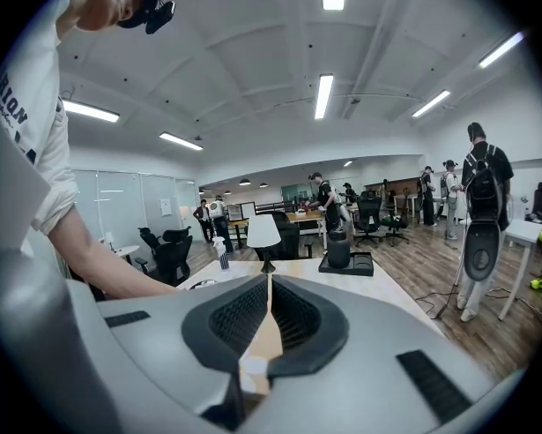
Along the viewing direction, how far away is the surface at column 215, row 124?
The camera is separated from the surface at column 215, row 124 by 328 centimetres.

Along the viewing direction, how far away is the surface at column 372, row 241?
The camera is separated from the surface at column 372, row 241 by 253 centimetres.

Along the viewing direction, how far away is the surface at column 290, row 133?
The camera is separated from the surface at column 290, row 133 by 344 centimetres.

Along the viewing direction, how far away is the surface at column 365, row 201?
The camera is separated from the surface at column 365, row 201 by 229 centimetres.

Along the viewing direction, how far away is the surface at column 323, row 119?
The camera is separated from the surface at column 323, row 119 by 316 centimetres.

